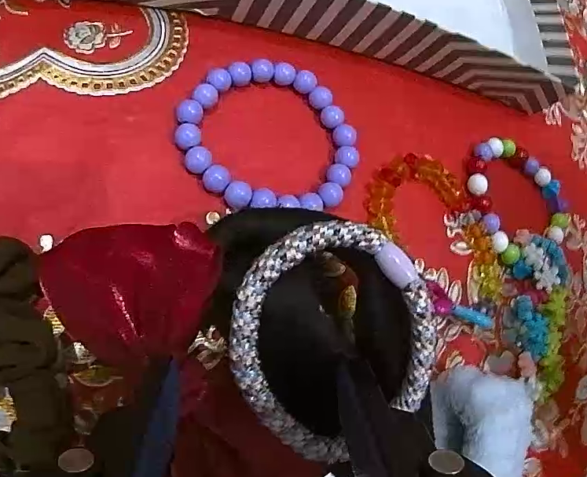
From the lens, the red pouch at (137, 294) is about 13 centimeters away.
Between the surface at (133, 414) and the surface at (572, 266), the more distant from the lens is the surface at (572, 266).
From the camera's viewpoint, the farther of the surface at (474, 401) and the surface at (460, 163) is the surface at (460, 163).
As for the surface at (111, 44) and the surface at (552, 315), the farther away is the surface at (552, 315).
Measured from the camera, the surface at (145, 396) is 10 centimeters away.
The segment joining the red pouch at (137, 294) and the surface at (572, 266) has a length of 22 centimeters.
